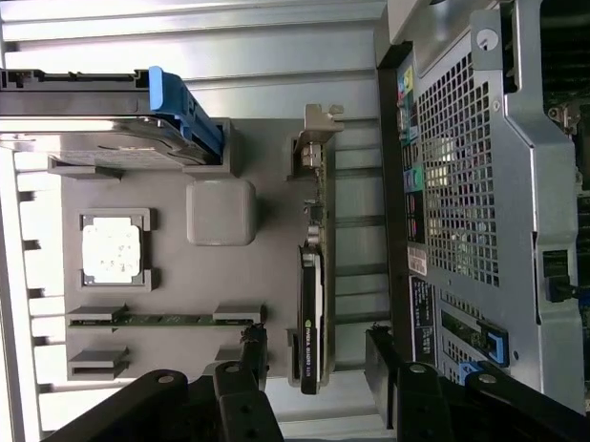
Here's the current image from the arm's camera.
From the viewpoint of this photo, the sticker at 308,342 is 22.9 centimetres away.
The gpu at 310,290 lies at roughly 22.7 centimetres from the camera.
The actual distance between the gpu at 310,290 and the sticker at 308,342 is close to 3.2 centimetres.
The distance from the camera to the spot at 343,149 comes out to 30.7 centimetres.
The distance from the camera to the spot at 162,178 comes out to 29.9 centimetres.
